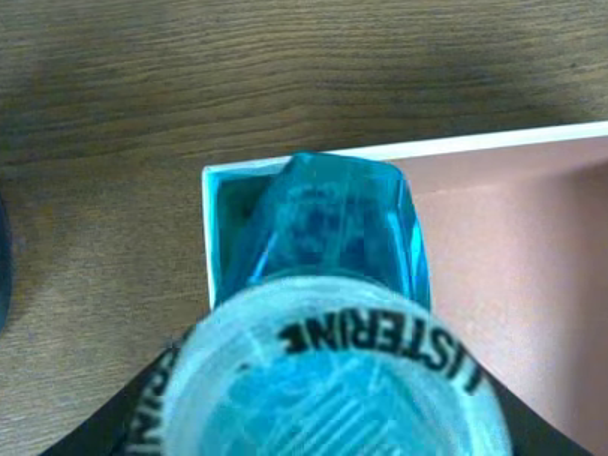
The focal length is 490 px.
**Question:** Determine the lateral and vertical displacement of the end effector required to align it with the bottle at x=331, y=239 in the tool frame. I need it in centimetres.
**Answer:** 0.3 right and 3.1 up

